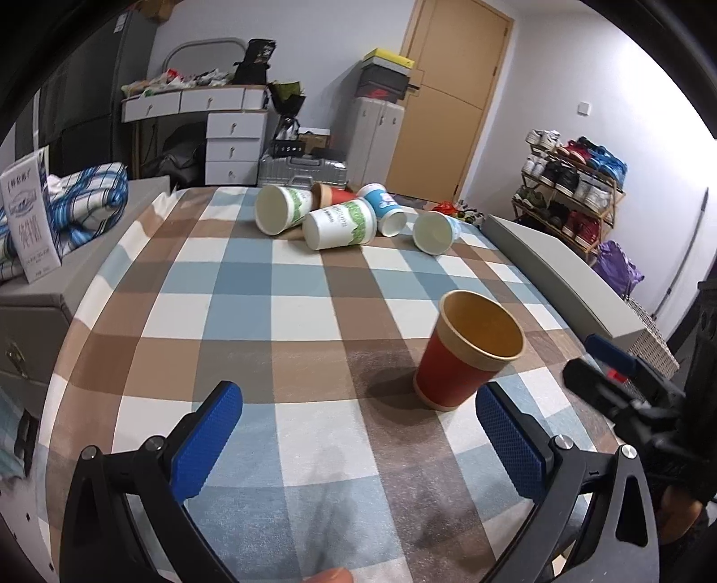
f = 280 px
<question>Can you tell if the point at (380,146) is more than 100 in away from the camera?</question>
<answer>Nope</answer>
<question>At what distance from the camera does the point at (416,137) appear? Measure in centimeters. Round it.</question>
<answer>188 cm</answer>
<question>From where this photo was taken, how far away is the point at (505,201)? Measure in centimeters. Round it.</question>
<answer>188 cm</answer>
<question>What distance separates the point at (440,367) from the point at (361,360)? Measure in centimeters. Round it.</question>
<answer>8 cm</answer>
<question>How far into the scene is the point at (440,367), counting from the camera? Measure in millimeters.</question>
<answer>186 mm</answer>
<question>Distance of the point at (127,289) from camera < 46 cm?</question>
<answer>Yep</answer>
